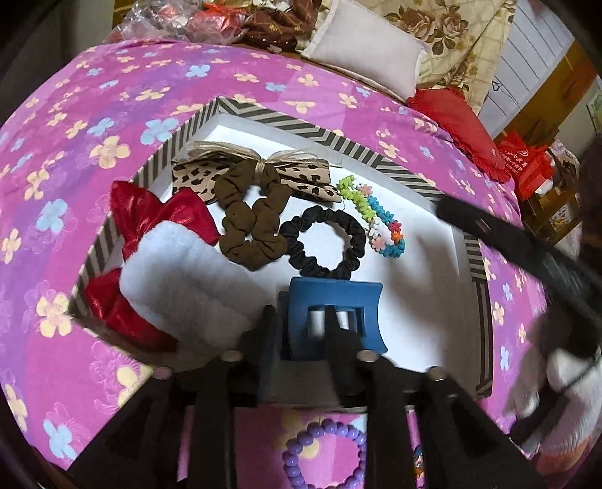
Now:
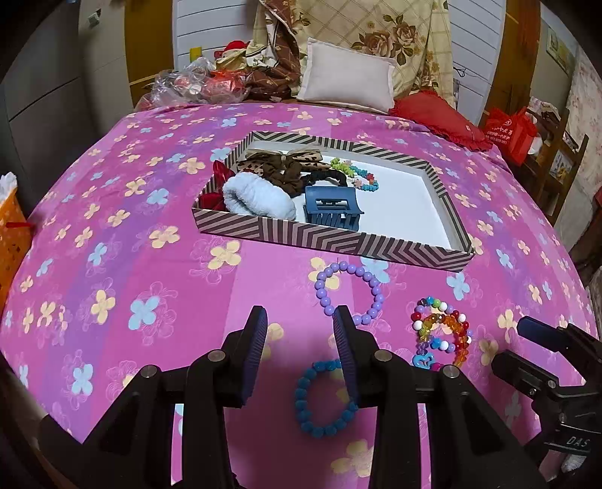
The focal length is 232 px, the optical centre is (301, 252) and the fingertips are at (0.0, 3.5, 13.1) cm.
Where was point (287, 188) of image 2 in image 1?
[254, 253]
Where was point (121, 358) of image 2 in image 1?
out of view
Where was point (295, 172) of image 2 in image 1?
[276, 217]
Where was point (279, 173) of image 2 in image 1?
[245, 203]
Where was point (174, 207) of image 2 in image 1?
[68, 244]
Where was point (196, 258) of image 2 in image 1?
[98, 382]
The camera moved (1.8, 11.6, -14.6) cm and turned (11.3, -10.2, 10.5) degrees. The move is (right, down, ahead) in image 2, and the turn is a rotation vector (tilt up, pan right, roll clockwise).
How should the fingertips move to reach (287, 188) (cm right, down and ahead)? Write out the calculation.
Same point in image 1: (254, 253)
Lens distortion: small
With the camera's turn undone = (254, 253) rotated by (-11.3, 10.2, -10.5) degrees = (300, 304)
Disparity in y = 304 - 188 = 116 px
Pixels from centre = 304 - 252 = 52 px
Depth = (focal length * move down - pixels from centre * move ahead) / disparity = (232 * 11.6 - 52 * (-14.6)) / 116 = (2691.2 - (-759.2)) / 116 = 3450.4 / 116 = 29.7 cm
Right of the camera: about -1.8 cm
Down from the camera: about -8.5 cm
From the fingertips = (right, down, depth) - fingertips = (-1.8, -8.5, 29.7) - (0.0, 3.5, 13.1) = (-1.8, -12.0, 16.6) cm
Would closing now pinch that exact spot? no
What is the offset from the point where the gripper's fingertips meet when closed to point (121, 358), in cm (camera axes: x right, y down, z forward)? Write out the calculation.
Same point in image 1: out of view, so can't triangulate
Depth by eye: about 15.2 cm
Right of the camera: about -16.9 cm
Down from the camera: about 9.9 cm
From the fingertips = (right, down, depth) - fingertips = (-16.9, 9.9, 15.2) - (0.0, 3.5, 13.1) = (-16.9, 6.4, 2.1) cm
Would closing now pinch that exact spot? no
